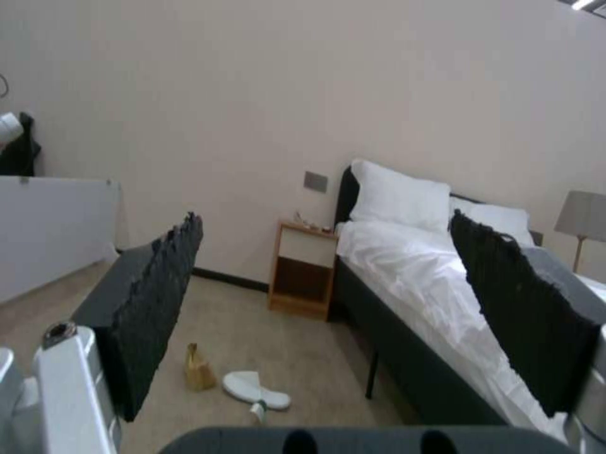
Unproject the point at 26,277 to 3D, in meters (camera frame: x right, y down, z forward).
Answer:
(-1.251, 0.171, 1.365)

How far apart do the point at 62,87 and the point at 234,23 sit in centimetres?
120.1

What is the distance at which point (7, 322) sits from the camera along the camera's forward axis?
3.863 feet

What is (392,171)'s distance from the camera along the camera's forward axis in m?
2.271

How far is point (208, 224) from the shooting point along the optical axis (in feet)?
7.271

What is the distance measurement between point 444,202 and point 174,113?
1.999 metres

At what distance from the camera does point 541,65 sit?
7.811ft

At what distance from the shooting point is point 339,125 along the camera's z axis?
2.299 metres

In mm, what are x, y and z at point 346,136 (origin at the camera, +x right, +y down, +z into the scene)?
(321, -512, 2315)

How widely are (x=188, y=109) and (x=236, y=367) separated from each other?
1.470 meters

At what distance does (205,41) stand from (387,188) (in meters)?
1.492

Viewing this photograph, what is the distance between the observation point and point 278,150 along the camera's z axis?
226.7cm

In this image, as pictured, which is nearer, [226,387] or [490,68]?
[226,387]

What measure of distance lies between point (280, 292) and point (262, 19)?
144.3 cm

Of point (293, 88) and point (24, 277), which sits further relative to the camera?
point (293, 88)

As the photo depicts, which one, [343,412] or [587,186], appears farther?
[587,186]

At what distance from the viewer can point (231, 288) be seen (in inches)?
86.62

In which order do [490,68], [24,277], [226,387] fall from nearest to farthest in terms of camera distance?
[226,387]
[24,277]
[490,68]

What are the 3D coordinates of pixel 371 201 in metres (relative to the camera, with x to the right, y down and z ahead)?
(0.466, -0.132, 2.131)

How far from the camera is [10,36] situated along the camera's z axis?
1.992 meters

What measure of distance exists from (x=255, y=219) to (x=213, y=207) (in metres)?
0.316

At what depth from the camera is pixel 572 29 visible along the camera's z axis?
236.9 cm

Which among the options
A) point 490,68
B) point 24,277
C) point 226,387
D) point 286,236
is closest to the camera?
point 226,387
